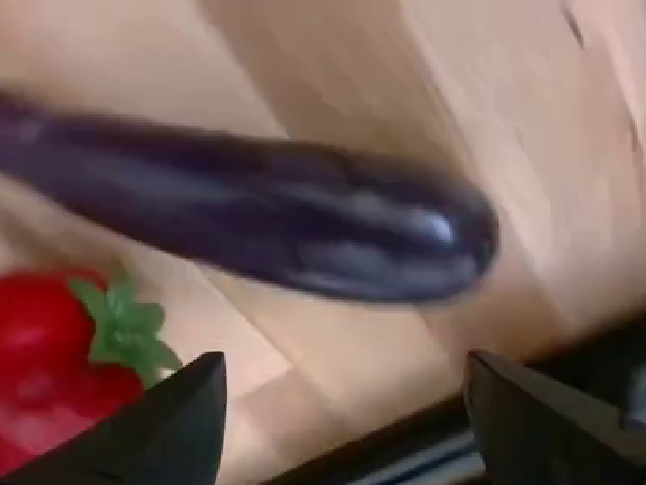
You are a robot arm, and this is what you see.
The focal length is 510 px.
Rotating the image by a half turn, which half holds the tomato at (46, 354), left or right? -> right
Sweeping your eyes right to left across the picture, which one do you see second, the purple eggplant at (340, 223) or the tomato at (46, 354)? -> the tomato
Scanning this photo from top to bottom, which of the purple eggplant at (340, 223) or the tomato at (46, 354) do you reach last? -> the tomato
